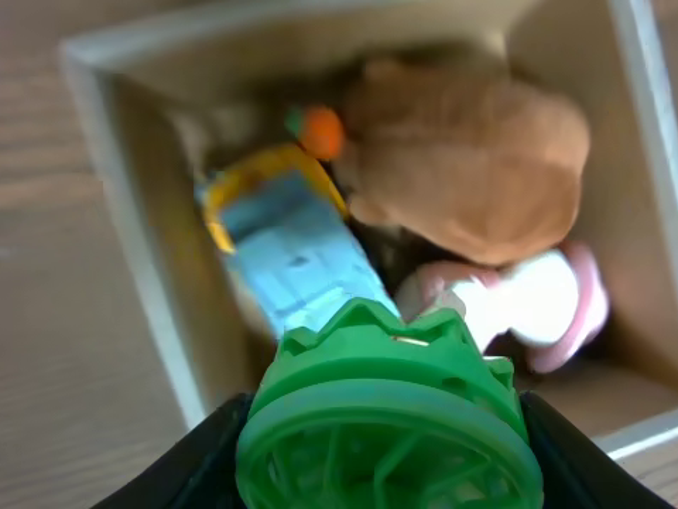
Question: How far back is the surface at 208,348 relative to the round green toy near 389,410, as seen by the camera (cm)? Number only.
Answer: 11.4

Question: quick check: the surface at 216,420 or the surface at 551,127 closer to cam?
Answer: surface at 216,420

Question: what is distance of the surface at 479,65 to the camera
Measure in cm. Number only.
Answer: 24.4

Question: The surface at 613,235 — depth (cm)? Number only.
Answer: 19.6

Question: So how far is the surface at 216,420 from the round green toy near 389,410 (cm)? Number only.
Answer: 3.2

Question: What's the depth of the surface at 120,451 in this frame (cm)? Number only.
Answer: 25.8

